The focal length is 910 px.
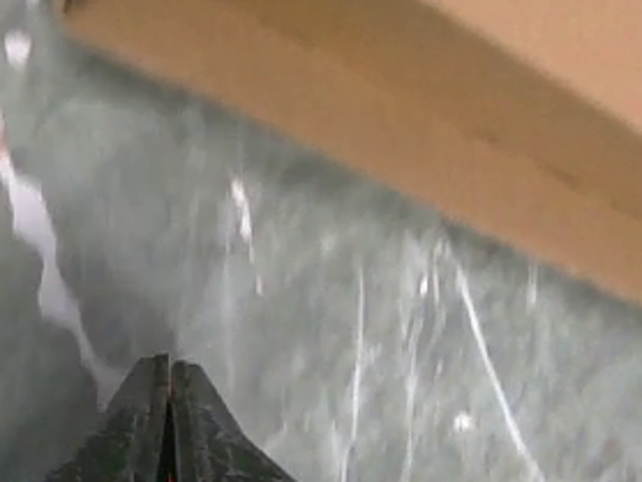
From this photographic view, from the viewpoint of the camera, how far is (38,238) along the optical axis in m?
0.14

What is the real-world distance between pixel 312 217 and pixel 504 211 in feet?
0.13

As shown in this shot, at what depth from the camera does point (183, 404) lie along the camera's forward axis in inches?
4.84

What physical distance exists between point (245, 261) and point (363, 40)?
4.2 centimetres

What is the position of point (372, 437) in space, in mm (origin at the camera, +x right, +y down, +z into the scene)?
(10, 39, 182)

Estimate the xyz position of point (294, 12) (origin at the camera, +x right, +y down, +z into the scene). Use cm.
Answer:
(-0.5, -3.6, 14.6)

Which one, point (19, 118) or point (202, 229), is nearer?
point (19, 118)

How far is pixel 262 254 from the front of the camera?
16.2 centimetres

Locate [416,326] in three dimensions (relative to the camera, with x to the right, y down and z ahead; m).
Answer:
(0.019, 0.017, 0.187)

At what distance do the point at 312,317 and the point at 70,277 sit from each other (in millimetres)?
50

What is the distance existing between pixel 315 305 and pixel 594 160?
0.206ft

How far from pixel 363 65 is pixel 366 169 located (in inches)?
0.70

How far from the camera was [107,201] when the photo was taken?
142mm

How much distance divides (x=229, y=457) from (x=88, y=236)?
5.3 centimetres

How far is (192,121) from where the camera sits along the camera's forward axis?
150 millimetres

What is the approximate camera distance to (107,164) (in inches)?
5.56

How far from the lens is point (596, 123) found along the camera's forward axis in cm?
17.0

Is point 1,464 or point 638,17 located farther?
point 638,17

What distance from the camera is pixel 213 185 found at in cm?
15.4

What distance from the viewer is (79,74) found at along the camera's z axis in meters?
0.14
